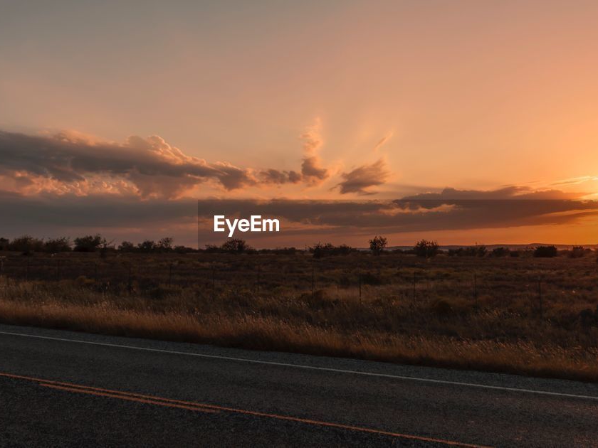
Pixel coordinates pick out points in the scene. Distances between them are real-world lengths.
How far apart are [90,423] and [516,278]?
3986 centimetres

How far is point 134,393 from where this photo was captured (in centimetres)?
869

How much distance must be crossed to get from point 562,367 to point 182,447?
821cm

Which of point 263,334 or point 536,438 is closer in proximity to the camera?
point 536,438

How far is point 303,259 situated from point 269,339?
217ft

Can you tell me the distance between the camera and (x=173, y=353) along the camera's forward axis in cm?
1228

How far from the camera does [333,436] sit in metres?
6.71

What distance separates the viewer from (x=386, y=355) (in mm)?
12114

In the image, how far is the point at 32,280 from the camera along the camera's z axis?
37323 mm

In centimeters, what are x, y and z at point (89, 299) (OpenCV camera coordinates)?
(-883, 319, 2303)

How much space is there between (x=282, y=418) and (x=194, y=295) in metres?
20.2

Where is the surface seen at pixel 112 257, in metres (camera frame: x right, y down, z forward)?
(-28.12, 5.05, 82.05)

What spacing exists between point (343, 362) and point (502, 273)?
3936 cm

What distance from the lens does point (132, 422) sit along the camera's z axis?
7314 millimetres

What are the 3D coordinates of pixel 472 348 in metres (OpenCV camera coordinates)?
(4.26, 3.06, 12.71)

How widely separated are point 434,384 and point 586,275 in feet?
140

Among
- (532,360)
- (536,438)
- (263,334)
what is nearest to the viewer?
(536,438)

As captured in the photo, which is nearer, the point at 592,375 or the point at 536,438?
the point at 536,438

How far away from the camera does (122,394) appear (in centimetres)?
865

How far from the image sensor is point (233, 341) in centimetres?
1386

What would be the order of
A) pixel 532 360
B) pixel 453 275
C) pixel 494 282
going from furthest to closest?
pixel 453 275
pixel 494 282
pixel 532 360

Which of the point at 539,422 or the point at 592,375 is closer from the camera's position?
the point at 539,422

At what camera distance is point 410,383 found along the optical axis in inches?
379
